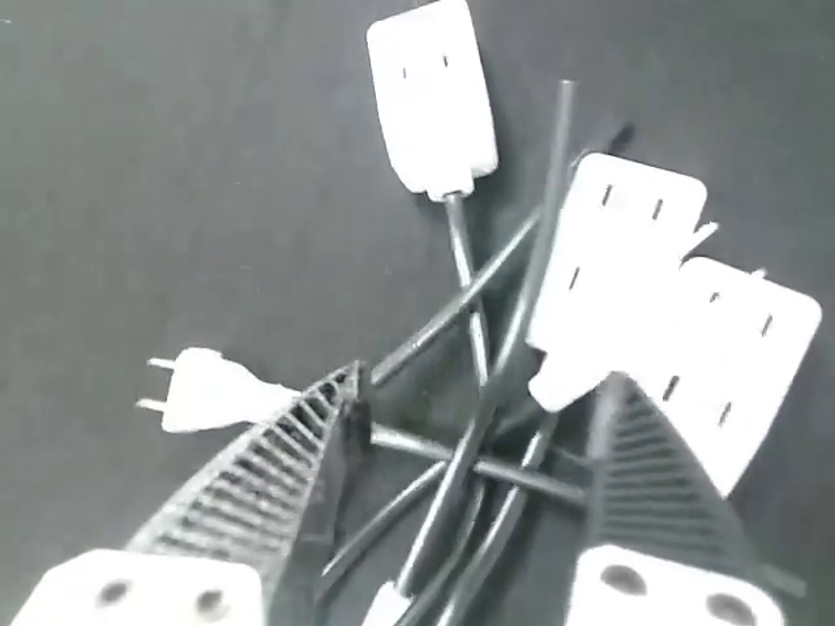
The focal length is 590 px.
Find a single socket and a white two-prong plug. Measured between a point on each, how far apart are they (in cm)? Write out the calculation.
Single socket: pixel (431, 93), depth ~ 16.7 cm
White two-prong plug: pixel (209, 390), depth ~ 18.0 cm
Difference across the image ~ 10.8 cm
Depth difference = 18.0 - 16.7 = 1.3 cm
Distance = sqrt(difference across the image**2 + depth difference**2) = sqrt(10.8**2 + 1.3**2) = 10.9 cm
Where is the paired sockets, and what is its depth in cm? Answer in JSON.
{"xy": [652, 286], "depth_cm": 13.8}
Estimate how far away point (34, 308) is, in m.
0.206
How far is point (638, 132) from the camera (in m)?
0.161
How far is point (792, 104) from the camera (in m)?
0.152
